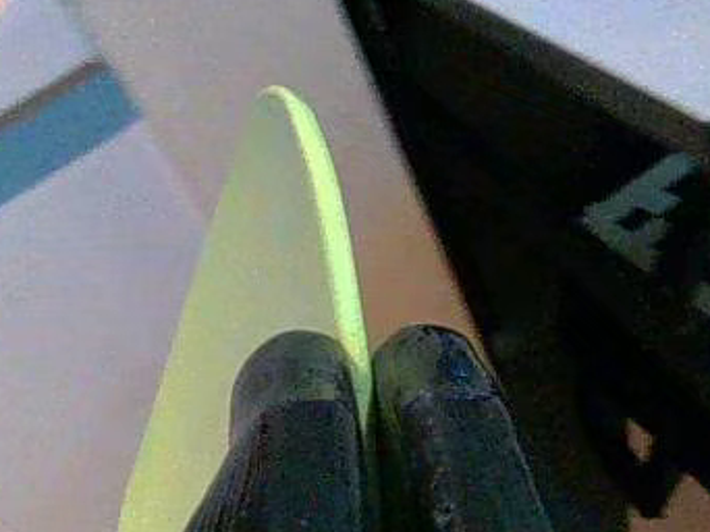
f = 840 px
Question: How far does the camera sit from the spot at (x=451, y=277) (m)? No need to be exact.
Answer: The camera is 0.44 m from the spot at (x=451, y=277).

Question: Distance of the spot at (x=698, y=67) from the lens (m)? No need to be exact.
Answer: That's 0.25 m.

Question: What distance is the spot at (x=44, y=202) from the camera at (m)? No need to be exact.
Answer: 0.36 m.

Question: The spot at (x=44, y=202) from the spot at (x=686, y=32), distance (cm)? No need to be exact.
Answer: Roughly 26 cm.

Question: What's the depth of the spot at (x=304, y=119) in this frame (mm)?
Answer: Estimated at 137 mm.

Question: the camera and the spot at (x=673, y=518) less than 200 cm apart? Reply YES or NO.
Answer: YES

